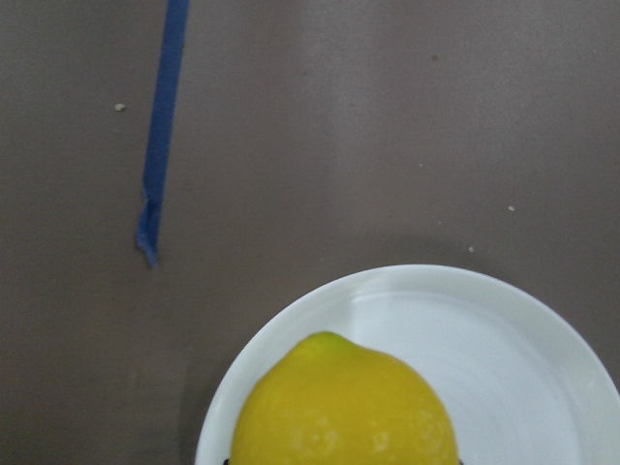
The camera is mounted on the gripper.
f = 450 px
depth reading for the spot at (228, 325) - 201 mm
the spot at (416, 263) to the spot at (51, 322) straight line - 164 mm
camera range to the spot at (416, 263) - 207 mm
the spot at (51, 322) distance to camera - 197 mm
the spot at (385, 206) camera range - 207 mm
